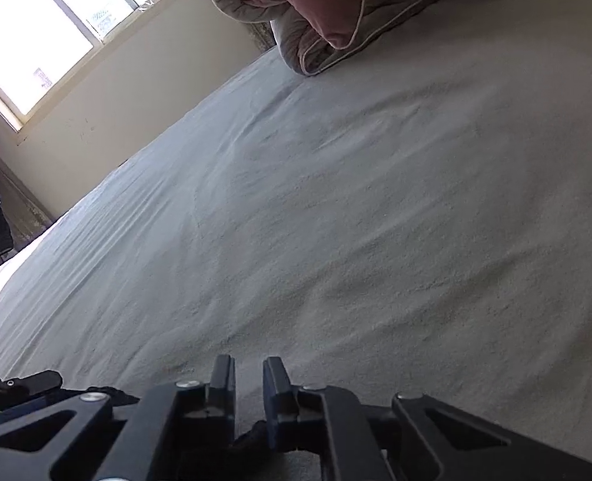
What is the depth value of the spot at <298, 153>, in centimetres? 38.9
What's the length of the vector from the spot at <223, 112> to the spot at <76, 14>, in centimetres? 183.9
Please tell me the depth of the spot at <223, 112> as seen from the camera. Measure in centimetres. 83.5
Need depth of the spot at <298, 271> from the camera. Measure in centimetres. 24.9
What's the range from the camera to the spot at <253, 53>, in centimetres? 201.7
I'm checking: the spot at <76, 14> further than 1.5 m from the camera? Yep.
